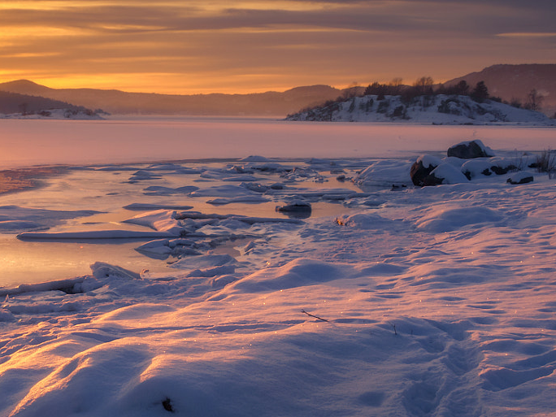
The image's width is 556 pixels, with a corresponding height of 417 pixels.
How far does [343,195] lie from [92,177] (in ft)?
27.0

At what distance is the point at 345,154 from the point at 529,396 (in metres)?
31.7

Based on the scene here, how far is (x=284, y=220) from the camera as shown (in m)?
15.1

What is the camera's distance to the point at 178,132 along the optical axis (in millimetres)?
69477

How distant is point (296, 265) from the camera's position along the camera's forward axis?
9474mm

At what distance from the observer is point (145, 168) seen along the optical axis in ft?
88.5

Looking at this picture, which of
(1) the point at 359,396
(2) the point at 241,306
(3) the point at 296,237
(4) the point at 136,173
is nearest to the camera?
(1) the point at 359,396

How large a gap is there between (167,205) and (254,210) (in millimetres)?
2069

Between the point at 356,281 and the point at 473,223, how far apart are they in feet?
16.2

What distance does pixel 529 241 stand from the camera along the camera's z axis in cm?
1090

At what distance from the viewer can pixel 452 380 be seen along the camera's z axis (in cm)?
522

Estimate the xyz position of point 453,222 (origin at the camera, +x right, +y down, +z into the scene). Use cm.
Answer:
(288, 29, 1336)

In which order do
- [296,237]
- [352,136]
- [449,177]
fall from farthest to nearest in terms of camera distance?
[352,136] > [449,177] > [296,237]

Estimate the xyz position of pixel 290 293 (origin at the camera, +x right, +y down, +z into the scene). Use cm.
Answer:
(8, 97, 818)

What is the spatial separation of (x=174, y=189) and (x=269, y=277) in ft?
38.6

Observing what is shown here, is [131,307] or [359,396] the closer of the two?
[359,396]

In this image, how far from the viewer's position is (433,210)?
1502 cm

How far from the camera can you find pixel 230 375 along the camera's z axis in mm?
4783

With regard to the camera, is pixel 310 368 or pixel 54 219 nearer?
pixel 310 368

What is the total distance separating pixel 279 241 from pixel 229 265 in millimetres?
2322

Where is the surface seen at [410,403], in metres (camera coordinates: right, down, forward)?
(0.80, 1.27, 4.83)

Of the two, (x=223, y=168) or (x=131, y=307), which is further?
(x=223, y=168)

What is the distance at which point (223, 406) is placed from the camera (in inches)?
177
